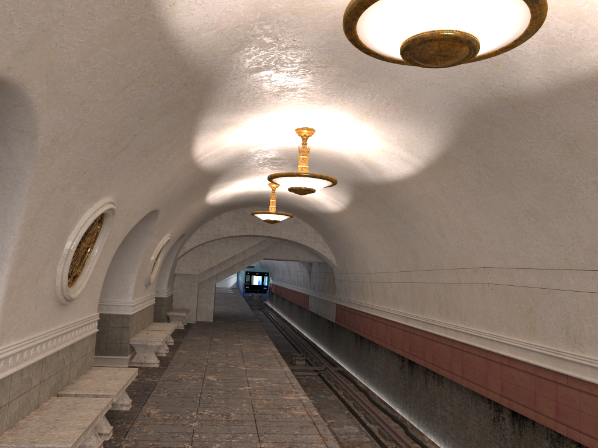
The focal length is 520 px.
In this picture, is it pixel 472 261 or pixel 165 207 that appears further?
pixel 165 207

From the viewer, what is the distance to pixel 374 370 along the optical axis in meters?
13.4

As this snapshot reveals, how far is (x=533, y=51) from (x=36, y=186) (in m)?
3.90

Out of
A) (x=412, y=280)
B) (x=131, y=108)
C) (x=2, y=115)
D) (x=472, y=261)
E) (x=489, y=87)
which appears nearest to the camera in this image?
(x=2, y=115)

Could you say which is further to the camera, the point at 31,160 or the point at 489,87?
the point at 489,87

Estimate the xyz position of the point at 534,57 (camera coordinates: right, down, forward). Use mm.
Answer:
(1858, -1315, 4084)

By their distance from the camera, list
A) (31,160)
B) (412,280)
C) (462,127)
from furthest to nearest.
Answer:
(412,280)
(462,127)
(31,160)

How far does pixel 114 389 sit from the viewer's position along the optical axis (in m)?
5.88

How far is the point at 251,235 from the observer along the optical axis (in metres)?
17.0

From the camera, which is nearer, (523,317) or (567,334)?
(567,334)

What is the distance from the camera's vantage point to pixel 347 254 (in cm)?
1524

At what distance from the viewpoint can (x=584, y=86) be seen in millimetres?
4033

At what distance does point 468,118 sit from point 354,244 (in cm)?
863

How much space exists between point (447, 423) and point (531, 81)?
21.6ft

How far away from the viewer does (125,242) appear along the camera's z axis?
965 cm

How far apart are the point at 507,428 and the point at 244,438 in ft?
12.1

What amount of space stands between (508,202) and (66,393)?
17.9ft

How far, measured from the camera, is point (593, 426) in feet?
17.6

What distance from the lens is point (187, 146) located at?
6.55 metres

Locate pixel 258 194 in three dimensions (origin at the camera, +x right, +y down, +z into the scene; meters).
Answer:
(-1.10, -0.80, 14.04)

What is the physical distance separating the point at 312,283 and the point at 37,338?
1842 centimetres

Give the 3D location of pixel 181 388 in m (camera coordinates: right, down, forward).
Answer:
(-1.86, 2.62, 8.24)

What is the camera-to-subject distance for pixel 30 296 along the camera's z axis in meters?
4.54
